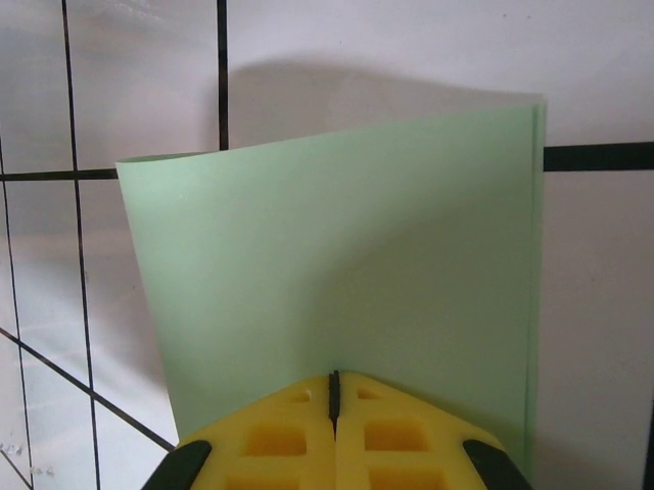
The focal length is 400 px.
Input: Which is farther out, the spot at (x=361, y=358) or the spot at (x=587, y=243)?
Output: the spot at (x=361, y=358)
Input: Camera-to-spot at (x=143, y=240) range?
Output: 4.5 inches
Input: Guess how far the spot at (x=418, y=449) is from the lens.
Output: 2.8 inches
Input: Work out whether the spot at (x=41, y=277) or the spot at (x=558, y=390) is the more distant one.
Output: the spot at (x=41, y=277)
